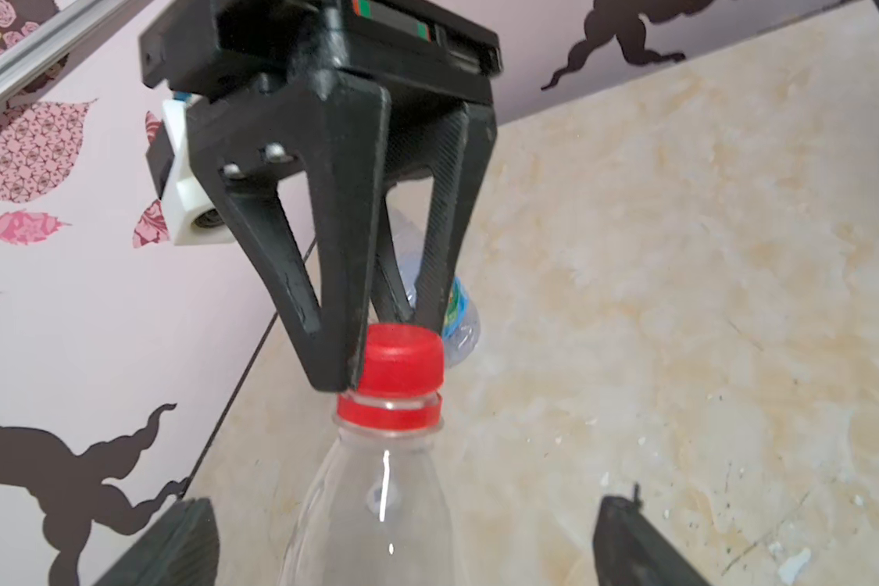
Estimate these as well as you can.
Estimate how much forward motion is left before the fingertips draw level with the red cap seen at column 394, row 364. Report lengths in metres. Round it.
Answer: The fingertips would come level with the red cap seen at column 394, row 364 after a forward move of 0.05m.
